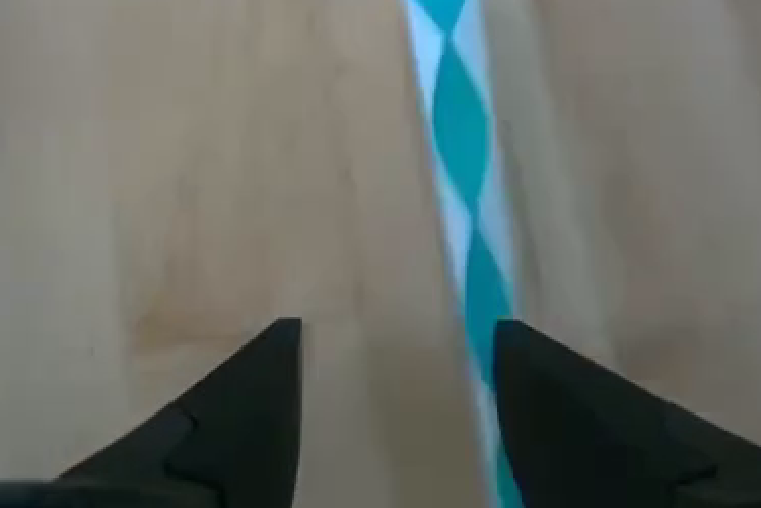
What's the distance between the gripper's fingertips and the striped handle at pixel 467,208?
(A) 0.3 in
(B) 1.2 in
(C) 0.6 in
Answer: (B) 1.2 in
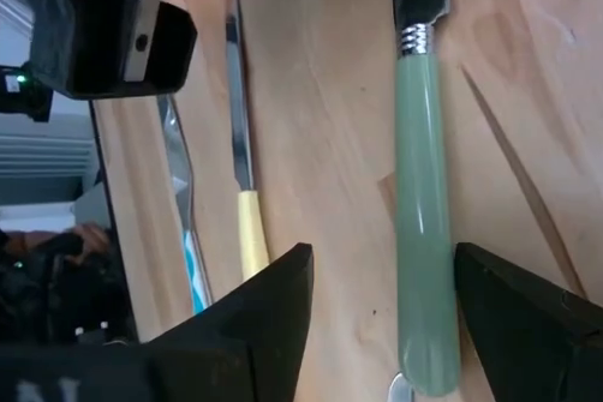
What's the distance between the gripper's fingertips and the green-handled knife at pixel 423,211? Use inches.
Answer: 0.7 in.
